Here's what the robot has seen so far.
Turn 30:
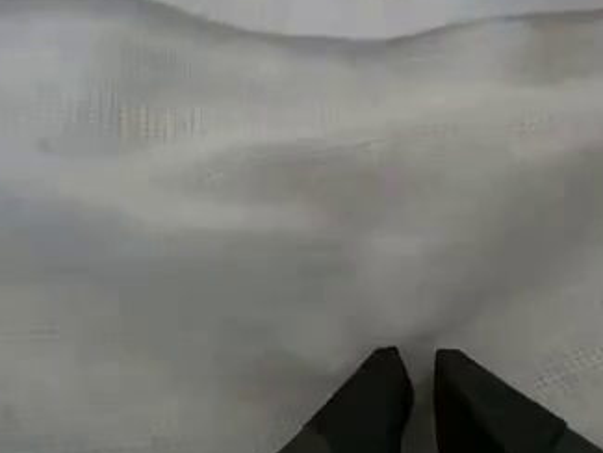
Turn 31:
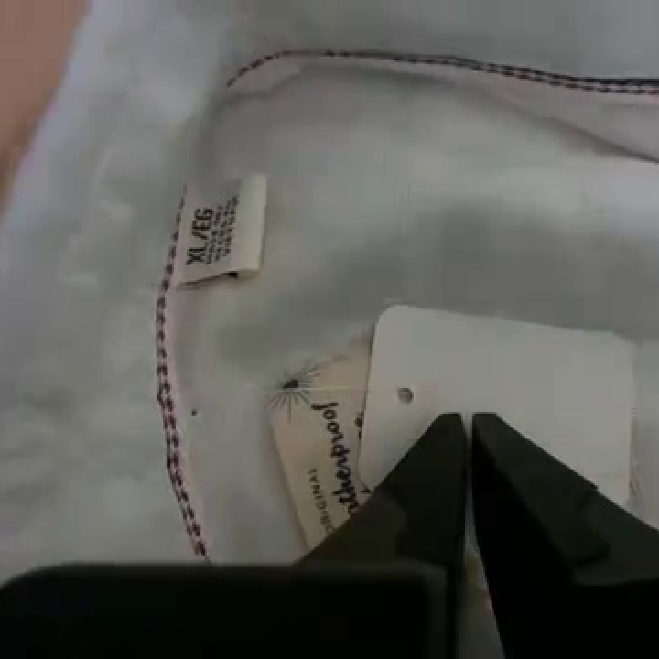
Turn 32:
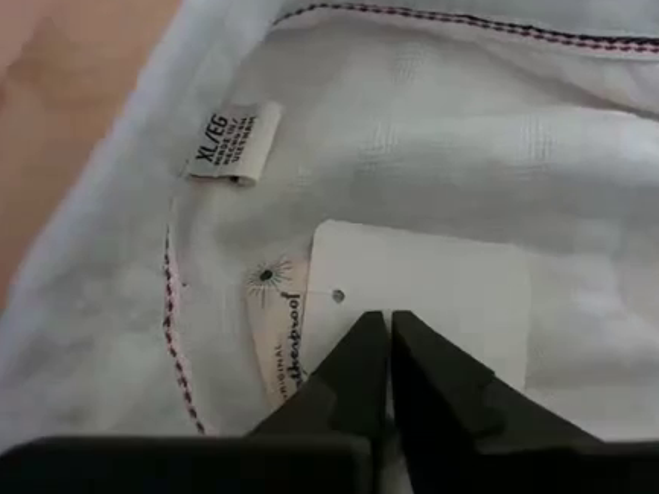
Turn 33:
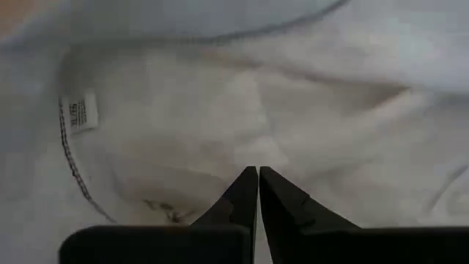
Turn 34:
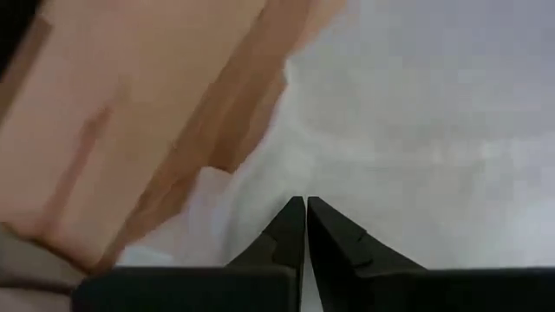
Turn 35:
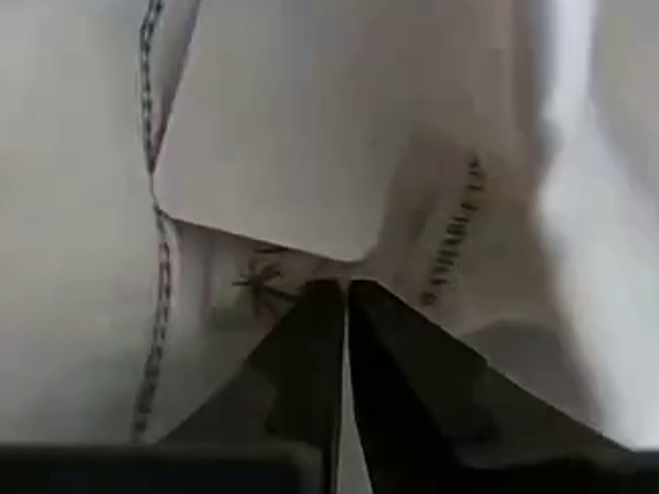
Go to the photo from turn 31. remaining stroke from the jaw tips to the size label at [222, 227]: 1.6 cm
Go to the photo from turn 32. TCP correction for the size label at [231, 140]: 3.5 cm left and 4.0 cm up
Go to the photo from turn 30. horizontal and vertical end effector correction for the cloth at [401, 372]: 0.4 cm left and 0.7 cm up
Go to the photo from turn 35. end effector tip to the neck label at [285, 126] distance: 3.2 cm
